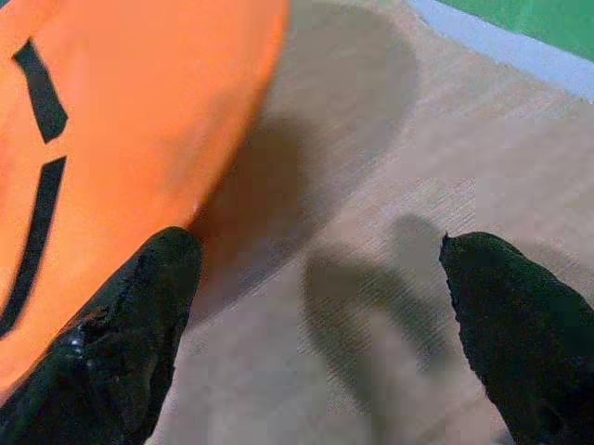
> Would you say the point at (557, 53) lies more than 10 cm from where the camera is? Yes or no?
Yes
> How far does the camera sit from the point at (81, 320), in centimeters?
6.2 cm
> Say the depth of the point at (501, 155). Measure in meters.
0.127 m
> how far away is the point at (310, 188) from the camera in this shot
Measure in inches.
5.5 in
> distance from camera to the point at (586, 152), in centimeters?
12.0 cm
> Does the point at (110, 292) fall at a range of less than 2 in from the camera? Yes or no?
No
